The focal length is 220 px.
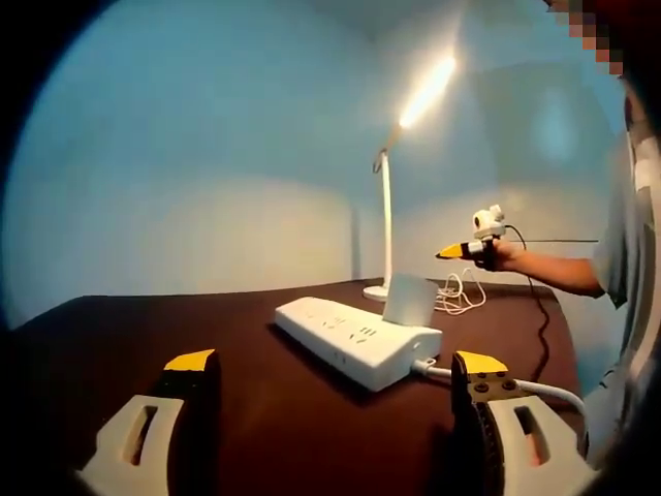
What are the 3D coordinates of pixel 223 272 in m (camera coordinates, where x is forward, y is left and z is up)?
(0.537, 0.304, -0.049)

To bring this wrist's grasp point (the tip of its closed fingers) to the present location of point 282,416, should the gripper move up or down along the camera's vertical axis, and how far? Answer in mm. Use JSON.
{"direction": "down", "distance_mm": 54}

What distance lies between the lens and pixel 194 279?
0.486 meters

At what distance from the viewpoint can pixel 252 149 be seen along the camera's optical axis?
57.6cm

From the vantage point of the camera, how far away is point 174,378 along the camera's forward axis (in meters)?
0.064

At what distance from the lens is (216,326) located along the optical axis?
0.909ft

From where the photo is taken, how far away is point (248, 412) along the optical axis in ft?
0.353

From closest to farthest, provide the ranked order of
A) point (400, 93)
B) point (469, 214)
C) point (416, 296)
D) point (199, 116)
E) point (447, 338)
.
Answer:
point (416, 296) < point (447, 338) < point (199, 116) < point (469, 214) < point (400, 93)

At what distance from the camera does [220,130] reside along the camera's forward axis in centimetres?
50.7

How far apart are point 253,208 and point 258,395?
0.546 meters

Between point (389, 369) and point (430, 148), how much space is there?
0.934m

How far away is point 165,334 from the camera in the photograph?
0.686 feet

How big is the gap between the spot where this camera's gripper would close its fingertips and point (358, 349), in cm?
5.0

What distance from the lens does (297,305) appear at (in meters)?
0.295

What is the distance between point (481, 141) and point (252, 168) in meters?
0.816

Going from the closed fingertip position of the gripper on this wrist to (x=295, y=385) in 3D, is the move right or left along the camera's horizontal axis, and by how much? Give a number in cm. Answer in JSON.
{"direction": "left", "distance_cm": 2.9}

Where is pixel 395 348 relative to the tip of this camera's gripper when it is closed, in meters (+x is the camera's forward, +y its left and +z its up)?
(0.026, -0.047, -0.021)

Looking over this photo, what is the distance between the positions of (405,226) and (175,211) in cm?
88.7

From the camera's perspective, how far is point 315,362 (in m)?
0.195

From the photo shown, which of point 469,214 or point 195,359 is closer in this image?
point 195,359

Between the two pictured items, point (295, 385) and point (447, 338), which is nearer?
point (295, 385)

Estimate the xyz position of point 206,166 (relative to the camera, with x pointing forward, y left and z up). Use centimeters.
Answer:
(49.5, 36.0, 24.2)

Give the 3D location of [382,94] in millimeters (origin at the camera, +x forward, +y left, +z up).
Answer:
(973, -263, 898)

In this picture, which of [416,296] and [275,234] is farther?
[275,234]

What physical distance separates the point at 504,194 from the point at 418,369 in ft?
2.389

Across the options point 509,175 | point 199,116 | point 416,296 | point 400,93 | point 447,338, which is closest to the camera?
point 416,296

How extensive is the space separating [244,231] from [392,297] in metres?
0.491
